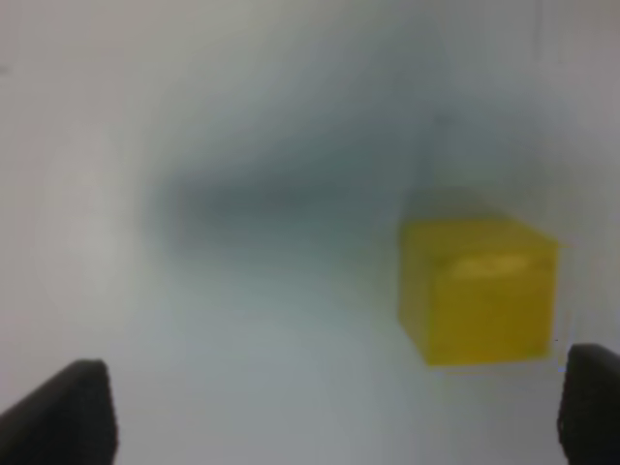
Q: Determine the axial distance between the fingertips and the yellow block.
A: 70 millimeters
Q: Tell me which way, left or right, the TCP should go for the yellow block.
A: right
